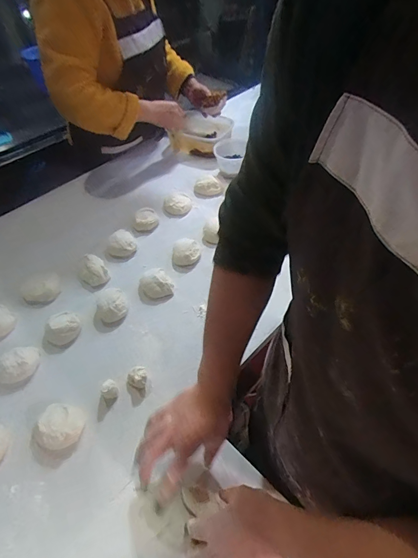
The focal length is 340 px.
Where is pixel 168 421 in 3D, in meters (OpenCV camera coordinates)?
(-0.059, 0.209, 0.494)

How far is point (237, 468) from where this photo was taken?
530mm

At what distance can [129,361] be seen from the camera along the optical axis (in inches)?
25.76

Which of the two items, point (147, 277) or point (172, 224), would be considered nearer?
point (147, 277)

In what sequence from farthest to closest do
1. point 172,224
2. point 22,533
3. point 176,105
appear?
point 176,105 → point 172,224 → point 22,533

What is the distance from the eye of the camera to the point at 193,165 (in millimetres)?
1083

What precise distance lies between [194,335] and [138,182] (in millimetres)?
596

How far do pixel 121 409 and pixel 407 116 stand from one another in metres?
0.587

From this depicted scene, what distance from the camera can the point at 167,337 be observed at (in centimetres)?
68.4

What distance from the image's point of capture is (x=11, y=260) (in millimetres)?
837

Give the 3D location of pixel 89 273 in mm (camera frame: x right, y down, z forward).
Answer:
(-277, -13, 775)

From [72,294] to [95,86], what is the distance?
53.5 cm

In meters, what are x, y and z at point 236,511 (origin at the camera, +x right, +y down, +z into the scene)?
(0.034, 0.287, 0.414)

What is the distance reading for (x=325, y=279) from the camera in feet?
0.785

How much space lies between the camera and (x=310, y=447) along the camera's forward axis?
0.353m

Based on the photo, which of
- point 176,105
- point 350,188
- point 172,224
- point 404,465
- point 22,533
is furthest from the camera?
point 176,105

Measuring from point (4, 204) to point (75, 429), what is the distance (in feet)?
3.586

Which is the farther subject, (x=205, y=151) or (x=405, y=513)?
(x=205, y=151)

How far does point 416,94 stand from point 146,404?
0.584 m

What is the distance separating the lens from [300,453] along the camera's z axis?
379 mm

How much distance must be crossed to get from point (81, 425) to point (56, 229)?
0.545 m

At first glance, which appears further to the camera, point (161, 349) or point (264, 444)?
point (161, 349)

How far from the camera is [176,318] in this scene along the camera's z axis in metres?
0.713
